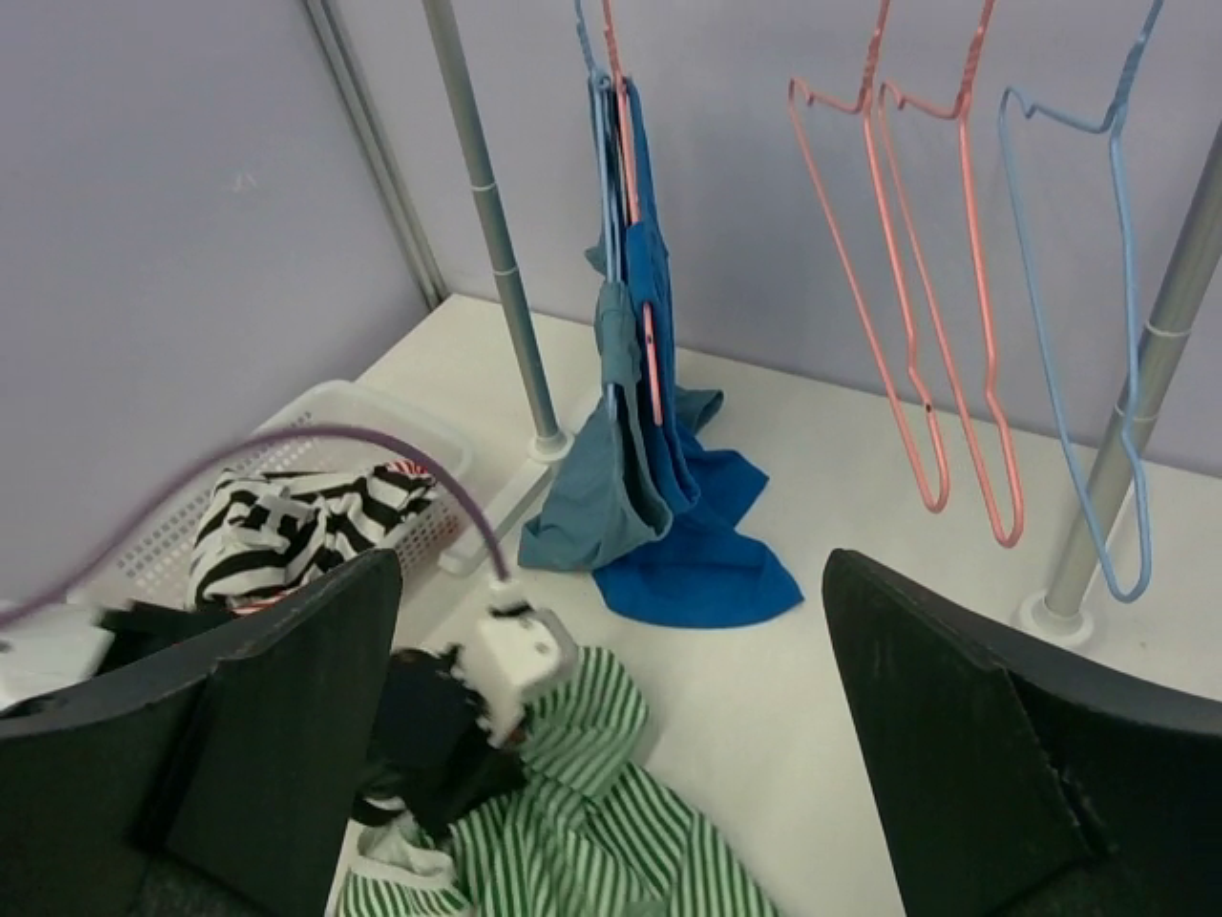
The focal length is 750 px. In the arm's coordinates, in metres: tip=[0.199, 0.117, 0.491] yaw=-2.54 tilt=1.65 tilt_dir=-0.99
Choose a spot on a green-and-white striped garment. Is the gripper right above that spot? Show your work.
Green-and-white striped garment: pixel (596, 841)
Going straight down, the gripper lands: below the image
Gap right in the image ≈ -0.087 m
Gap up in the image ≈ 0.089 m
Image right, in the arm's axes = (cos(yaw), sin(yaw)) = (cos(-2.54), sin(-2.54)) = (-0.824, -0.566)
Image up, in the arm's axes = (-sin(yaw), cos(yaw)) = (0.566, -0.824)
Move = gap right * image right + gap up * image up = -0.087 * (-0.824, -0.566) + 0.089 * (0.566, -0.824) = (0.122, -0.024) m
Goal = tip + move = (0.199, 0.117) + (0.122, -0.024) = (0.321, 0.093) m
Distance to move = sqrt(0.122^2 + (-0.024)^2) = 0.124 m
Lined up (within 0.02 m)? 0.124 >= 0.02, so no
